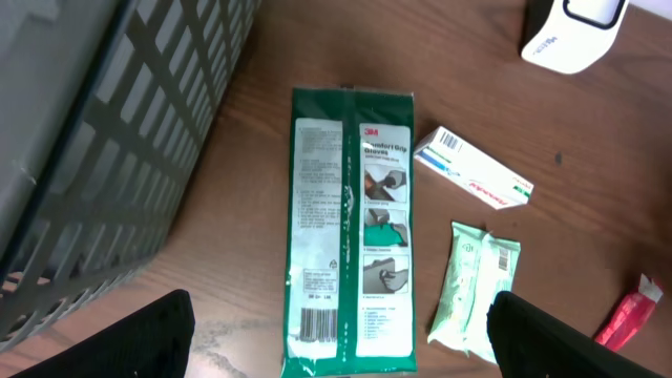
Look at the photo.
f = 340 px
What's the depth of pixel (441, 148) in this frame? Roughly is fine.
Depth: 35 cm.
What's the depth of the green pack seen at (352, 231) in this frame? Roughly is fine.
Depth: 35 cm.
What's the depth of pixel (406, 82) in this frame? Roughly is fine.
Depth: 41 cm.
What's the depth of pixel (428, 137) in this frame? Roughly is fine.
Depth: 36 cm.
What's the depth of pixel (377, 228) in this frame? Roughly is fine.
Depth: 36 cm.
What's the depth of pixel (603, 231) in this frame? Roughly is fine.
Depth: 42 cm.
